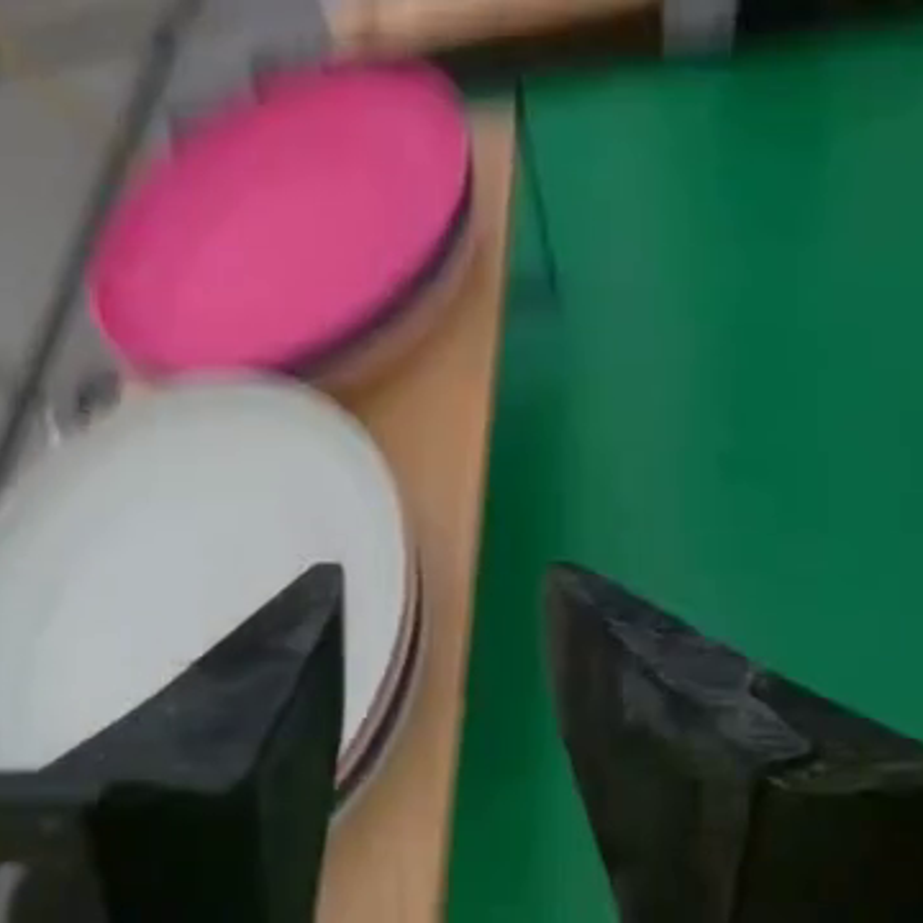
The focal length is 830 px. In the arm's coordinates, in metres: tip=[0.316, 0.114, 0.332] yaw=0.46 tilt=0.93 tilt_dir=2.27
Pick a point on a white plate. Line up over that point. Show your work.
White plate: pixel (221, 485)
Spot straight below the gripper: (620, 870)
Gap right in the picture ≈ -0.132 m
Gap up in the picture ≈ 0.137 m
Picture right, in the arm's axes = (cos(yaw), sin(yaw)) = (cos(0.46), sin(0.46)) = (0.896, 0.444)
Picture up, in the arm's axes = (-sin(yaw), cos(yaw)) = (-0.444, 0.896)
Move = gap right * picture right + gap up * picture up = -0.132 * (0.896, 0.444) + 0.137 * (-0.444, 0.896) = (-0.179, 0.064) m
Goal = tip + move = (0.316, 0.114) + (-0.179, 0.064) = (0.137, 0.178) m
Length of the move = sqrt((-0.179)^2 + 0.064^2) = 0.190 m
Lined up before moving (within 0.02 m)? 0.190 >= 0.02, so no
